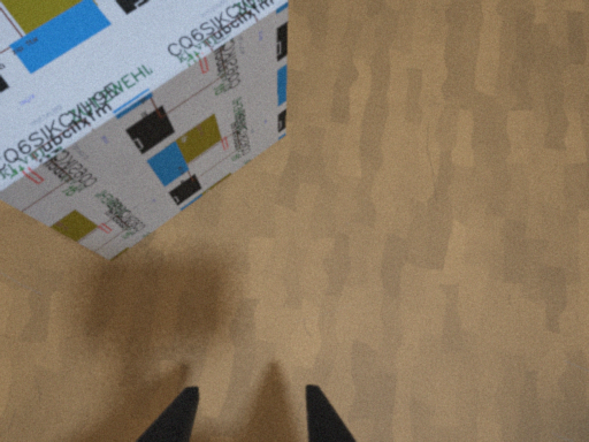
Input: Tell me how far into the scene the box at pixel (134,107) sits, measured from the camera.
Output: 5.0 inches.
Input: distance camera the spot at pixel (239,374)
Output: 7.4 inches.
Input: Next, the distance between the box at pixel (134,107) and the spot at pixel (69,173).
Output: 1.0 inches.
